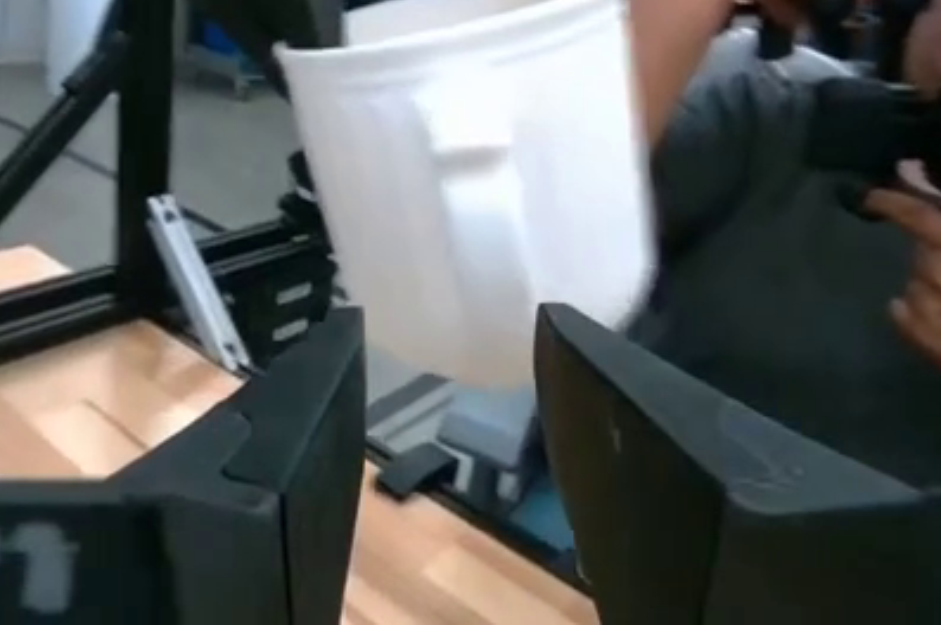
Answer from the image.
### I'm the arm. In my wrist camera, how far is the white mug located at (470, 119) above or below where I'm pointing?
up 0.7 inches

